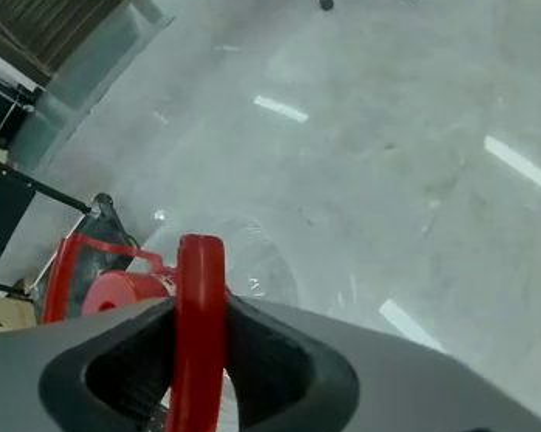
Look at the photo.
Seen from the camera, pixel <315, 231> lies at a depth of 63 cm.
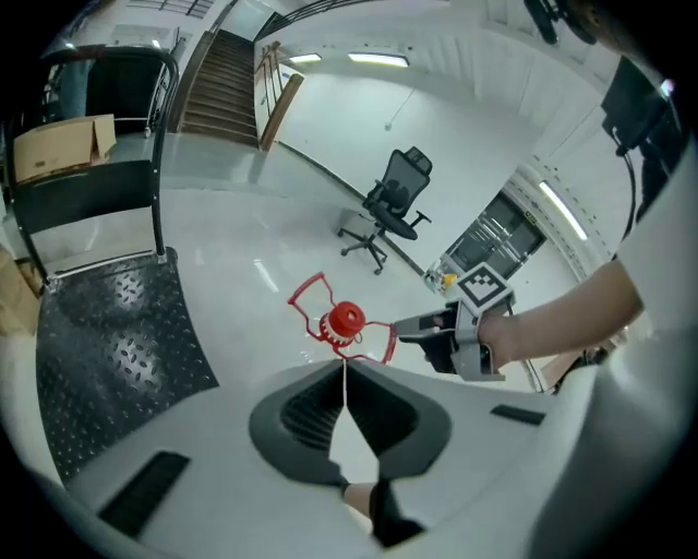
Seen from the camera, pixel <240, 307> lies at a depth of 69 cm.
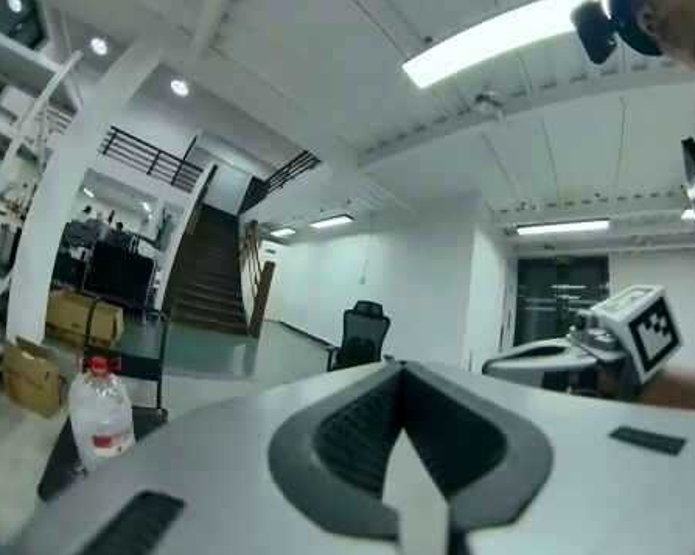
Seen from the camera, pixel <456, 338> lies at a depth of 253 cm.
